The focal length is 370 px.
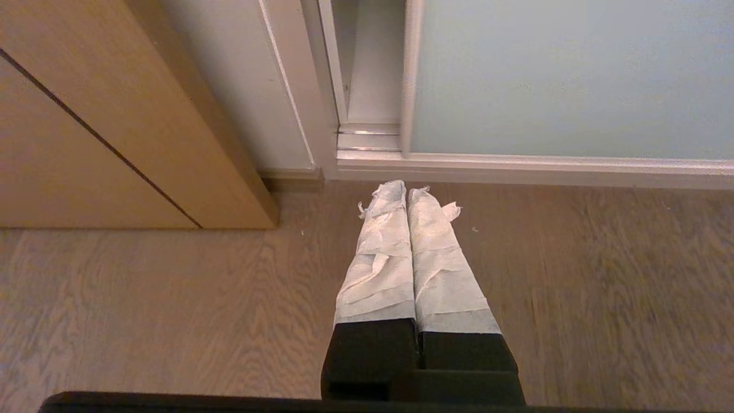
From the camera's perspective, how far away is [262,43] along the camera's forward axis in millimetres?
482

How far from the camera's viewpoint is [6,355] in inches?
27.26

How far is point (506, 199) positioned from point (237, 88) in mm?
559

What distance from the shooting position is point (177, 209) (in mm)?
671

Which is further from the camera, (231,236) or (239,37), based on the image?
(231,236)

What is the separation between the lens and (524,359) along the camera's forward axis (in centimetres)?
64.7

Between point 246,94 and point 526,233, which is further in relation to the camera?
point 526,233

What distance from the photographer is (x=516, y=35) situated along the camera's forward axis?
1.606 ft

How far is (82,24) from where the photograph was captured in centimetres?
32.8

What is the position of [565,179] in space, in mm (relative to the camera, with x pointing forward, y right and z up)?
(775, 413, 70)

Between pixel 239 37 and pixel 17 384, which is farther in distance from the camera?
pixel 17 384

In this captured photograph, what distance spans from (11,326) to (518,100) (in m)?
1.02

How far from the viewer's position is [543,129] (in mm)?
674

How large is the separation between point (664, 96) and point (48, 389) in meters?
1.15

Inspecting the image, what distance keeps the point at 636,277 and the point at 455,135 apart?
0.44 metres

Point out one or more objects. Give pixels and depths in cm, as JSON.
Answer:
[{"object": "bottom track", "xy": [367, 137], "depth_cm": 77.6}]

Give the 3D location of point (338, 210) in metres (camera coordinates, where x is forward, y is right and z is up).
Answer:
(0.786, -0.063, 0.005)

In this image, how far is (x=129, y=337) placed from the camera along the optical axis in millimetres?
692
